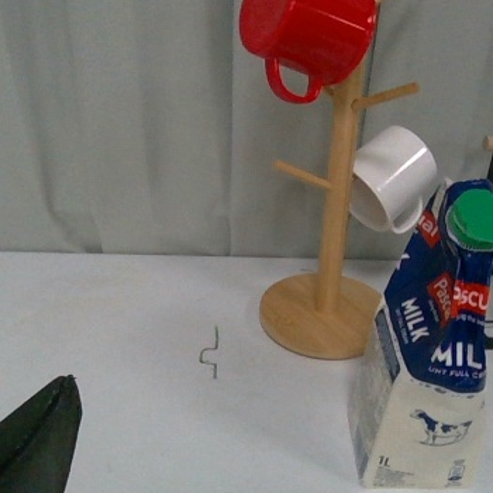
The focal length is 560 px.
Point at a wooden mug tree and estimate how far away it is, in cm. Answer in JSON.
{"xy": [319, 314], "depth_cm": 52.5}
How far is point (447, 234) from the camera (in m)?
0.300
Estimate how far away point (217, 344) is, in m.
0.510
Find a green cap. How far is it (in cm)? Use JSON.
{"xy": [481, 219], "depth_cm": 28.4}
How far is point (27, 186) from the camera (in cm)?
57.6
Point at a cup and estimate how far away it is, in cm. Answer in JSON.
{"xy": [306, 16], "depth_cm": 35.1}
